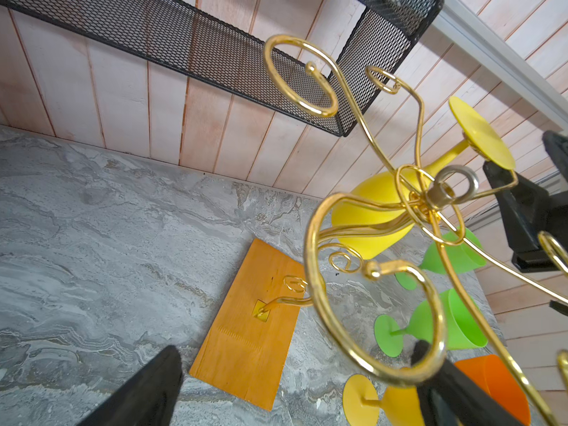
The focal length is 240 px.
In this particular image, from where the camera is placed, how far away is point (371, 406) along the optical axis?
35.4 centimetres

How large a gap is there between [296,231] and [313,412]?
0.926 feet

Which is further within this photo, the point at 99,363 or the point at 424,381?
the point at 99,363

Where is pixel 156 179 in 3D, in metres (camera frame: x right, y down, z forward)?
(-0.218, -0.053, 0.424)

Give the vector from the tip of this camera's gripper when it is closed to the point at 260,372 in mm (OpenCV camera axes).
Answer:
(-37, 154, 235)

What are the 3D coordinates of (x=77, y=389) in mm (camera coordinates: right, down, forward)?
(-224, 180, 268)

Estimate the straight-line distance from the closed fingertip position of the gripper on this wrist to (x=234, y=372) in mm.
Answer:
277

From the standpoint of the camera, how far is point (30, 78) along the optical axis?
340 mm

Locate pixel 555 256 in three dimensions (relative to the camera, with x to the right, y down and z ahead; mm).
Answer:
(199, 30, 164)

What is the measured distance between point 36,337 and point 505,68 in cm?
68.1

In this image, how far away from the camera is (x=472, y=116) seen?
0.196 meters

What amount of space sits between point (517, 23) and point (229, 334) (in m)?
0.583

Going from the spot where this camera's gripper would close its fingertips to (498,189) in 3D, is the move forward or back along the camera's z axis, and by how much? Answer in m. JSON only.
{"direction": "forward", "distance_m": 0.077}

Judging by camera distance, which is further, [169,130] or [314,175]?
[314,175]

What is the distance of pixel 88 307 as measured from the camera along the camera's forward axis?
0.306 metres

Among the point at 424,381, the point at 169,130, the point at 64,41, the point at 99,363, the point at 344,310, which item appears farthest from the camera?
the point at 344,310

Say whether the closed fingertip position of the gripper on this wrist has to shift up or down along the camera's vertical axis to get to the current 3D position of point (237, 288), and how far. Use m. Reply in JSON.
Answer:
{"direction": "down", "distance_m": 0.057}

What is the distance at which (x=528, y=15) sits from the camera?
1.053 feet

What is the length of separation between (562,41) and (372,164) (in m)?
0.324

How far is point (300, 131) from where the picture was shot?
1.450ft

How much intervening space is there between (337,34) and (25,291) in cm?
48.7

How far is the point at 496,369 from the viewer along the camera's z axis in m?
0.328

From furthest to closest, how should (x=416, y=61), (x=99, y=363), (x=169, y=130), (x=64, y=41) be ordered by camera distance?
(x=169, y=130) → (x=416, y=61) → (x=64, y=41) → (x=99, y=363)

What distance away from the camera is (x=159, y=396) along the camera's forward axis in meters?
0.080

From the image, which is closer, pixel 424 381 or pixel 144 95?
pixel 424 381

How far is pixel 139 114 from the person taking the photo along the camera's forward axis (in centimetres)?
39.3

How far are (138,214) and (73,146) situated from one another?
14.5 centimetres
